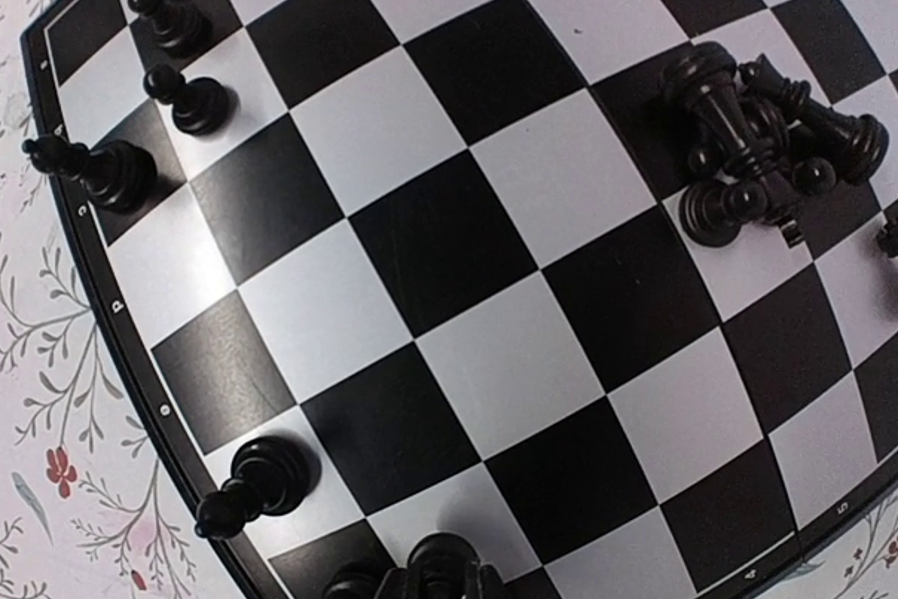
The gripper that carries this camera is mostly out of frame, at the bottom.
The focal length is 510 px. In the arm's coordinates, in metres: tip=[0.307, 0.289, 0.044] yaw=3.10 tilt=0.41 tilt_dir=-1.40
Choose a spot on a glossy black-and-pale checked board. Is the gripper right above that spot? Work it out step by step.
Glossy black-and-pale checked board: pixel (422, 266)
Where the gripper would land: (447, 543)
Gap right in the picture ~ -0.004 m
Gap up in the picture ~ 0.065 m
Picture right, in the arm's axes = (cos(yaw), sin(yaw)) = (cos(3.10), sin(3.10)) = (-0.999, 0.042)
Picture up, in the arm's axes = (-sin(yaw), cos(yaw)) = (-0.042, -0.999)
Move = gap right * picture right + gap up * picture up = -0.004 * (-0.999, 0.042) + 0.065 * (-0.042, -0.999) = (0.001, -0.065) m
New position = tip + move = (0.307, 0.289) + (0.001, -0.065) = (0.308, 0.224) m
Distance to move = sqrt(0.001**2 + (-0.065)**2) = 0.065 m
Lined up (within 0.02 m)? 0.065 >= 0.02, so no
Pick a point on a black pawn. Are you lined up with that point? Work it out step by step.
Black pawn: pixel (201, 100)
Where the gripper would land: (447, 543)
Gap right in the picture ~ -0.057 m
Gap up in the picture ~ 0.109 m
Picture right, in the arm's axes = (cos(yaw), sin(yaw)) = (cos(3.10), sin(3.10)) = (-0.999, 0.042)
Picture up, in the arm's axes = (-sin(yaw), cos(yaw)) = (-0.042, -0.999)
Move = gap right * picture right + gap up * picture up = -0.057 * (-0.999, 0.042) + 0.109 * (-0.042, -0.999) = (0.052, -0.111) m
New position = tip + move = (0.307, 0.289) + (0.052, -0.111) = (0.359, 0.178) m
Distance to move = sqrt(0.052**2 + (-0.111)**2) = 0.123 m
Lined up (within 0.02 m)? 0.123 >= 0.02, so no
